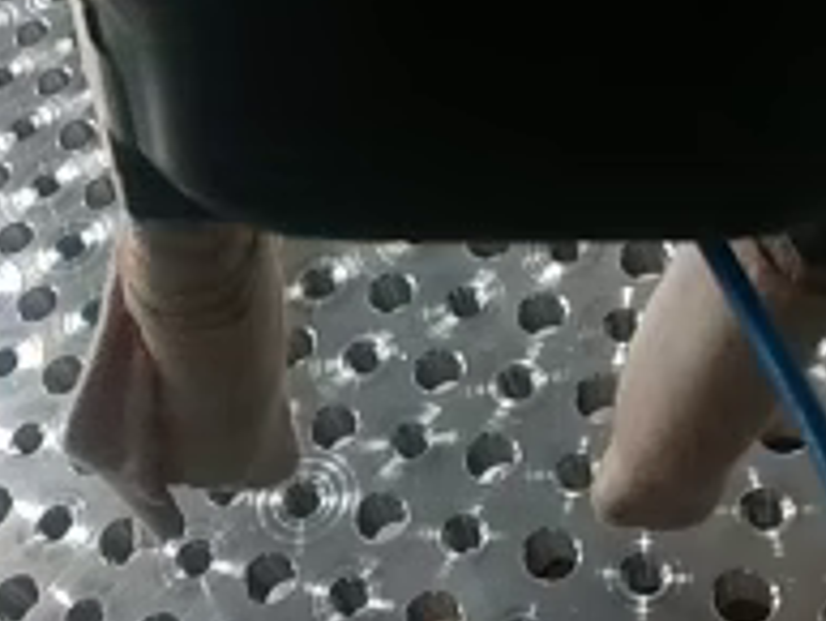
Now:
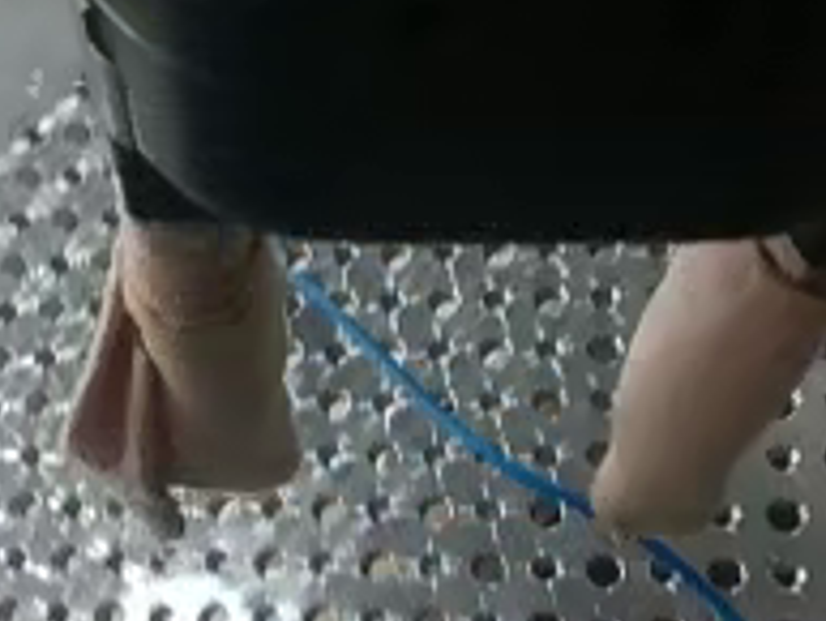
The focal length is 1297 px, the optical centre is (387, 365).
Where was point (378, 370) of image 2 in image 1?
hidden
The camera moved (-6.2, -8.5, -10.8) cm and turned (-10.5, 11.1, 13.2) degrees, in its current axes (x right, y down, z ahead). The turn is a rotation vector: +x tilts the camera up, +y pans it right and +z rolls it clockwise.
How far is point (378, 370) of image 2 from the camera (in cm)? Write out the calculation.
Match in image 1: hidden, so can't triangulate
Depth ~ 34.2 cm
